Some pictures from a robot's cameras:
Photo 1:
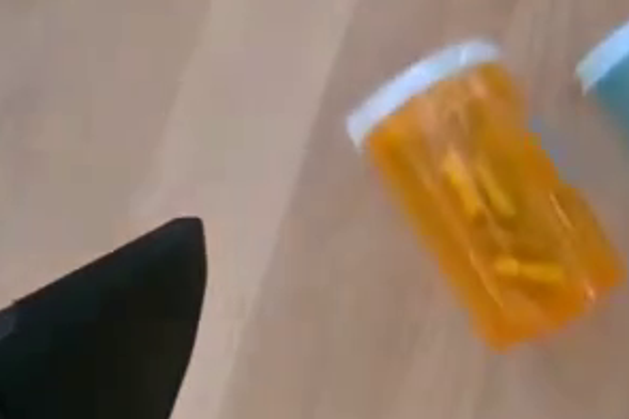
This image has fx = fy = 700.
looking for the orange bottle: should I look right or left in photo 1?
Right
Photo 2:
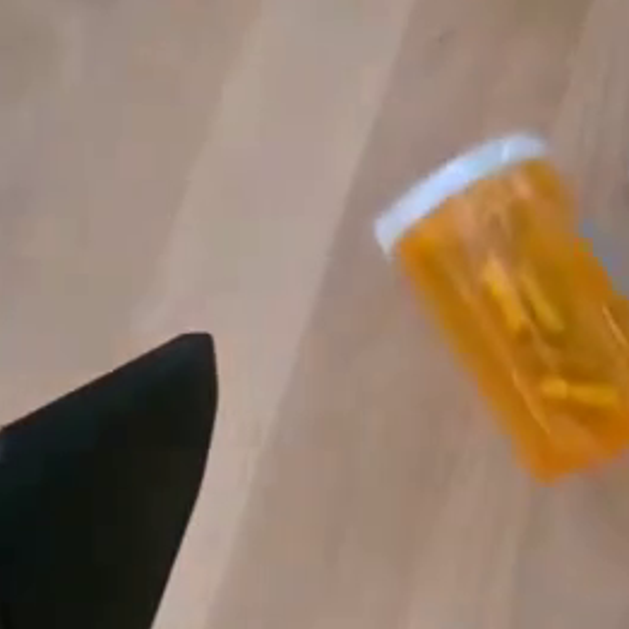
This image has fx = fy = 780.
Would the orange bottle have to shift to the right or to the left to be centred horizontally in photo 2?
Left
